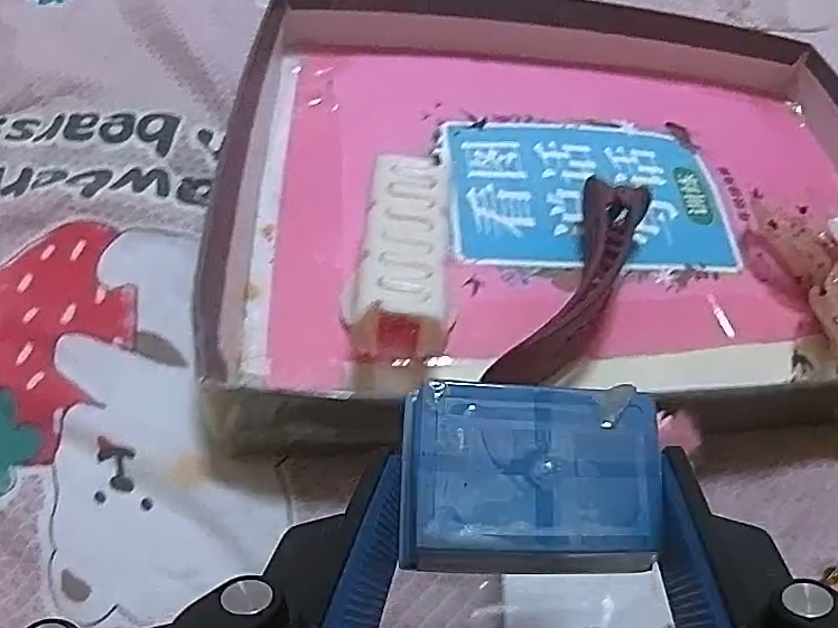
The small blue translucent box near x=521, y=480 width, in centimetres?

4.1 cm.

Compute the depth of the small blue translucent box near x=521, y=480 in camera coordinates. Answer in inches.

4.1 in.

